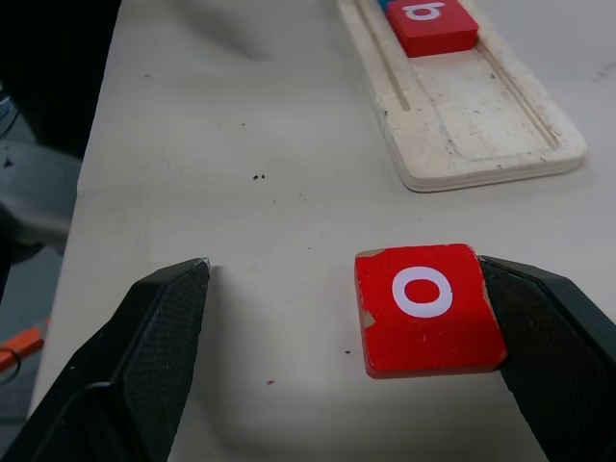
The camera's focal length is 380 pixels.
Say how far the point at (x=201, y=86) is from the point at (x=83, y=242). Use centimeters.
8 centimeters

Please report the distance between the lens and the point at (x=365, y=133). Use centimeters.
13 centimeters

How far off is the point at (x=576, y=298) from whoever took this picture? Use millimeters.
69 millimeters

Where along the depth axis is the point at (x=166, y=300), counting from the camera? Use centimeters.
7 centimeters

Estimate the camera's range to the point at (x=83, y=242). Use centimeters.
12 centimeters

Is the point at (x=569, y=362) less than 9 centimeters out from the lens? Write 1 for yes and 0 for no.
1

